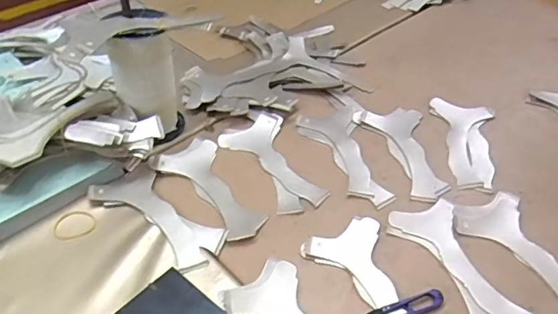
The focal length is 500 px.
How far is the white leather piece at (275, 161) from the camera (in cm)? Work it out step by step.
Edge pixels: (249, 112), (319, 205)
True size ≈ 16.5 cm
Size in pixels = √((319 − 249)² + (205 − 112)²) = 116 px
Depth = focal length × true size / size in pixels = 500 × 16.5 / 116 = 71.1 cm
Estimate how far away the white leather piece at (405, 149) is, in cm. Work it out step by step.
Edge pixels: (370, 111), (431, 201)
True size ≈ 15.8 cm
Size in pixels = √((431 − 370)² + (201 − 111)²) = 109 px
Depth = focal length × true size / size in pixels = 500 × 15.8 / 109 = 72.5 cm
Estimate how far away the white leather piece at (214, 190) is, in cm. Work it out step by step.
Edge pixels: (166, 154), (251, 237)
True size ≈ 15.9 cm
Size in pixels = √((251 − 166)² + (237 − 154)²) = 119 px
Depth = focal length × true size / size in pixels = 500 × 15.9 / 119 = 66.8 cm
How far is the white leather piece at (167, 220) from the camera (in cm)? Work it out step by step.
Edge pixels: (102, 184), (203, 262)
True size ≈ 16.0 cm
Size in pixels = √((203 − 102)² + (262 − 184)²) = 128 px
Depth = focal length × true size / size in pixels = 500 × 16.0 / 128 = 62.5 cm
